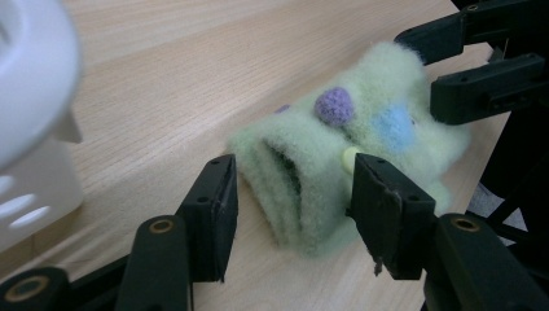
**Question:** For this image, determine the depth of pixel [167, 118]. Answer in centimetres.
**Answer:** 12.8 cm

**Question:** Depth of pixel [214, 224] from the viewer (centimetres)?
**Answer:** 7.0 cm

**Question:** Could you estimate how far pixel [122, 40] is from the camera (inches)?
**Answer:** 5.2 in

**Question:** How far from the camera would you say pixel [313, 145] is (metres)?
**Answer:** 0.099 m

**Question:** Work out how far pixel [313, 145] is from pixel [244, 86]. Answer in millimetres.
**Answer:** 71 mm

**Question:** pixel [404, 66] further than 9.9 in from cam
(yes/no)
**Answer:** no

